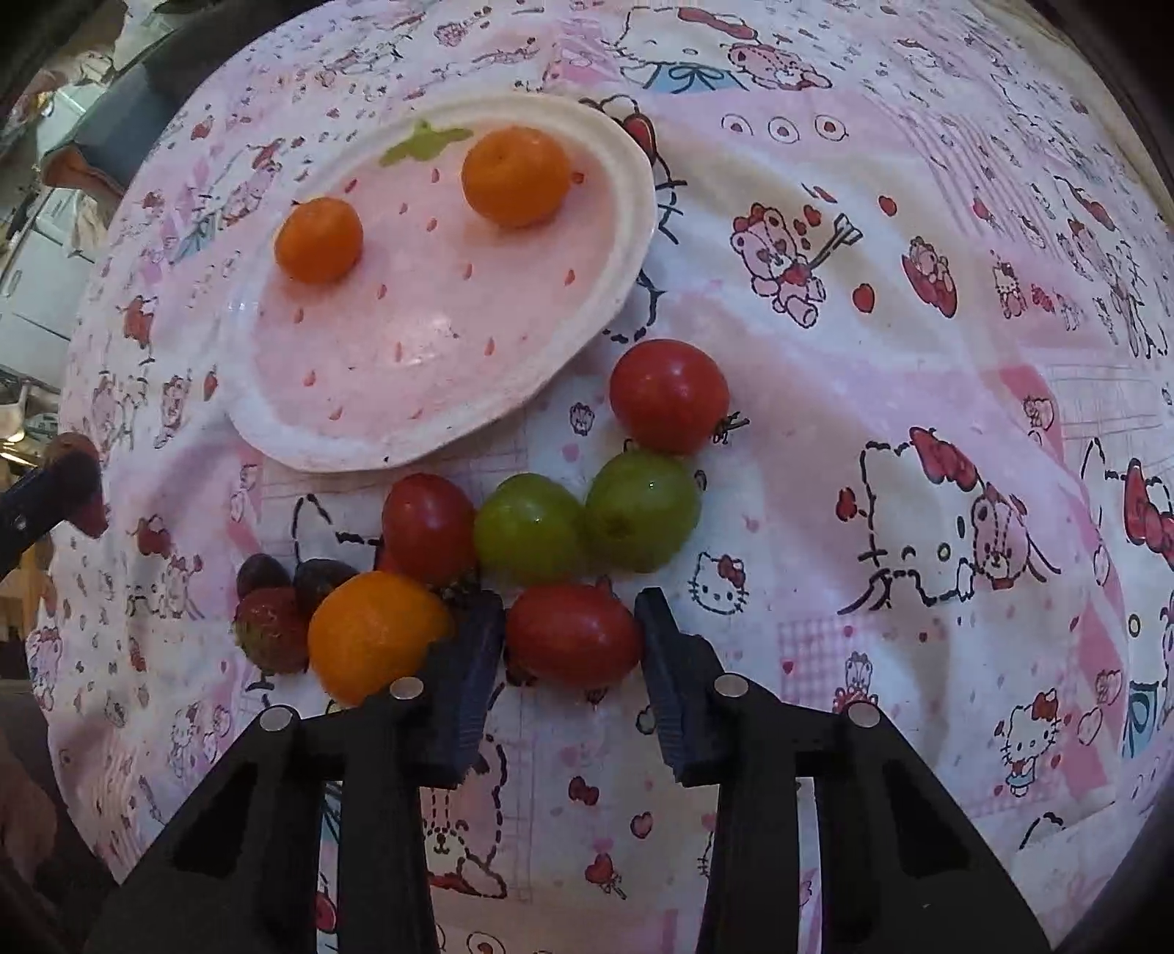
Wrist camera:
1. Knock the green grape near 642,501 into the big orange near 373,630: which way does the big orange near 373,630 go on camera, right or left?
left
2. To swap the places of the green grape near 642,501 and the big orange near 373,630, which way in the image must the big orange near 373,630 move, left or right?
right
